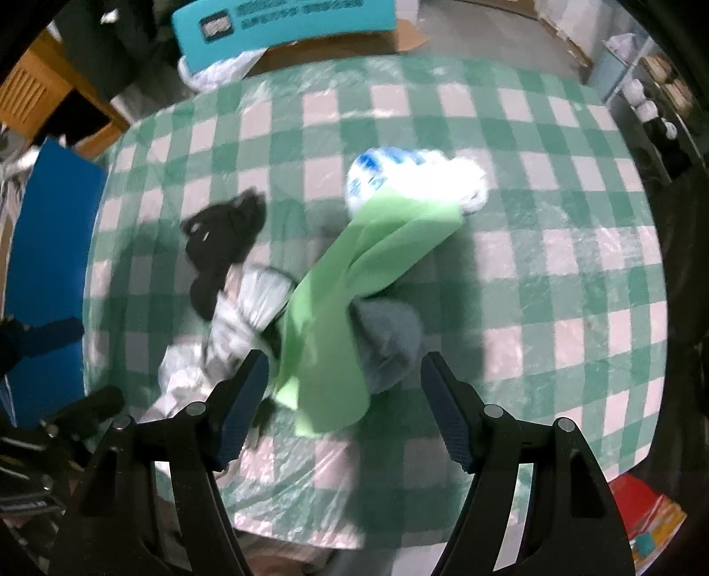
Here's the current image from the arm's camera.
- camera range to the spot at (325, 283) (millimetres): 161
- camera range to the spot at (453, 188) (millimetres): 143
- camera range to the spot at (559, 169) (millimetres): 163
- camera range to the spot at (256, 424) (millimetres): 168
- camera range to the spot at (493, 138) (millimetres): 177
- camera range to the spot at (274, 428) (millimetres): 166
